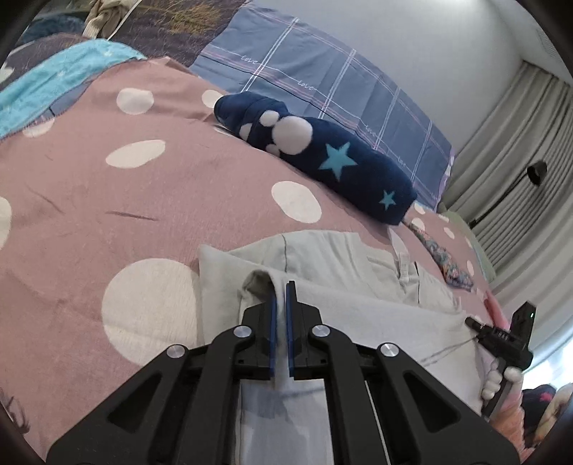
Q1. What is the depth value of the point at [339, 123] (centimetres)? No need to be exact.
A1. About 81cm from the camera.

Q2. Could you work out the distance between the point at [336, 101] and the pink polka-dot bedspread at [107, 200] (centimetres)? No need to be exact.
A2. It comes to 91cm.

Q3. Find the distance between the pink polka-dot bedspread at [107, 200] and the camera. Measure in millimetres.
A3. Its depth is about 134mm.

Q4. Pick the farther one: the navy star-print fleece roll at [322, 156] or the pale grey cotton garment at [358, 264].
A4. Farther: the navy star-print fleece roll

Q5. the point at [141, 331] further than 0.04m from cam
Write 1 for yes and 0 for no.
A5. 1

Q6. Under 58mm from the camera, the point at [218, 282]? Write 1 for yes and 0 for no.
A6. 0

